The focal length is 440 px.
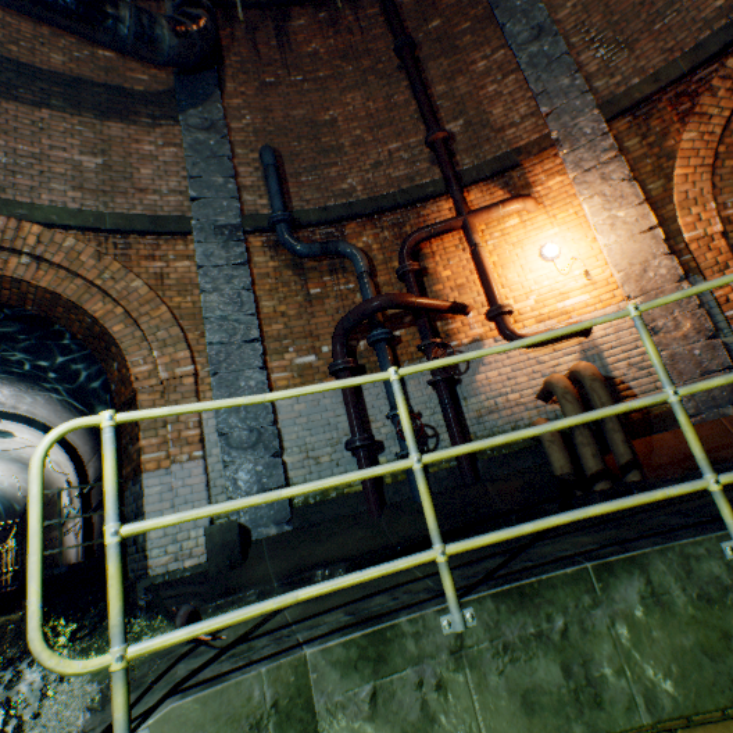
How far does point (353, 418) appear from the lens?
5.61 metres

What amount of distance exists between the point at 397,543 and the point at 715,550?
8.89ft

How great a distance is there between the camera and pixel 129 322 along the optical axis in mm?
5734

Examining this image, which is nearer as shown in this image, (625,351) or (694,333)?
(694,333)

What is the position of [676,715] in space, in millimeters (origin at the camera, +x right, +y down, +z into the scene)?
(1425, 1590, 2064)

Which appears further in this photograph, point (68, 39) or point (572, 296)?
point (68, 39)

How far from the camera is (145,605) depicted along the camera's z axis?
479 cm

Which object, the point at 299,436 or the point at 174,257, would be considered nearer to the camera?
the point at 299,436

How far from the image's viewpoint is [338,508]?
5.55 metres

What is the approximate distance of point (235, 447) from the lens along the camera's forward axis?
5.46 m

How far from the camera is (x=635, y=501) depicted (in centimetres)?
225

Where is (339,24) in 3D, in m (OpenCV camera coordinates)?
(-0.50, -6.48, 8.04)

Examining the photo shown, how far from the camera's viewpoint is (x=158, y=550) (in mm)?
5088

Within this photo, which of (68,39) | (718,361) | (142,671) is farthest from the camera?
(68,39)

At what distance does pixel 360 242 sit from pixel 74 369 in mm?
6415

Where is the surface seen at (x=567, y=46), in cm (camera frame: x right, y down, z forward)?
(308, -492, 639)

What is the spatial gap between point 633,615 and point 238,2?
10.4 meters

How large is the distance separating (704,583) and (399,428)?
360 centimetres

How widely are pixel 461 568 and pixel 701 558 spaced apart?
4.49 ft

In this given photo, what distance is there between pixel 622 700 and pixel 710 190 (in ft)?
18.5

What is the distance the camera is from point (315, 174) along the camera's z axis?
7.13 metres

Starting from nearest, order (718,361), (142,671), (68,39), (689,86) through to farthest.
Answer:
1. (142,671)
2. (718,361)
3. (689,86)
4. (68,39)

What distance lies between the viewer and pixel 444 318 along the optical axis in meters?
6.32
